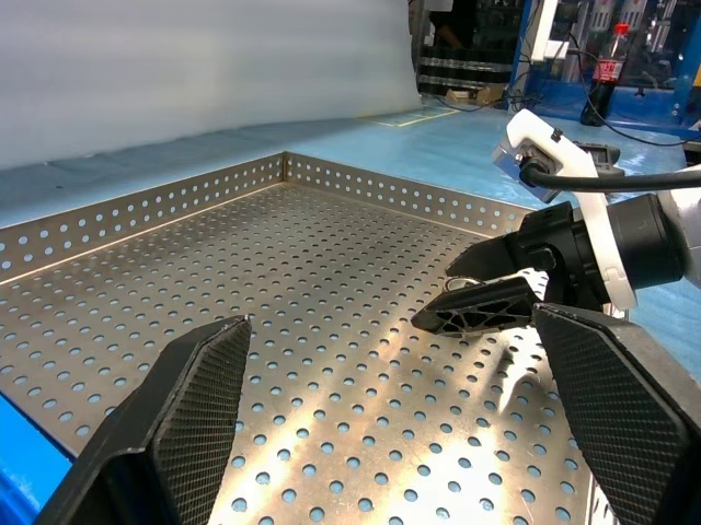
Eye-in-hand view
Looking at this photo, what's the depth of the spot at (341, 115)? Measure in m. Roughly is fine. 0.93 meters.
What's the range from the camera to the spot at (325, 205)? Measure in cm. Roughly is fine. Estimated at 49 centimeters.
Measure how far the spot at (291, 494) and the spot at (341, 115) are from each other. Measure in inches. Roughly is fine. roughly 34 inches
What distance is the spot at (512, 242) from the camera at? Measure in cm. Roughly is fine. Approximately 28 centimeters.
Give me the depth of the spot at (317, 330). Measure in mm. Somewhere near 294 millimeters.
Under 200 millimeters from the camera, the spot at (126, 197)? No
